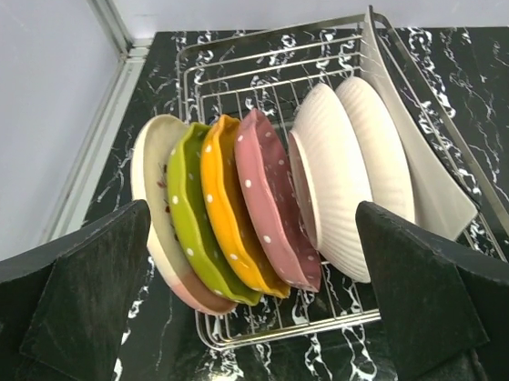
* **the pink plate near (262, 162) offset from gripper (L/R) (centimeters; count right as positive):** 0.3
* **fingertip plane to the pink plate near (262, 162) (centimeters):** 10.9
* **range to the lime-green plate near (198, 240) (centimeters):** 28.3
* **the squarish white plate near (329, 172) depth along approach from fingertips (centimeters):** 10.1
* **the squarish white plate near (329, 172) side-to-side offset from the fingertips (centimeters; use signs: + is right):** 5.7
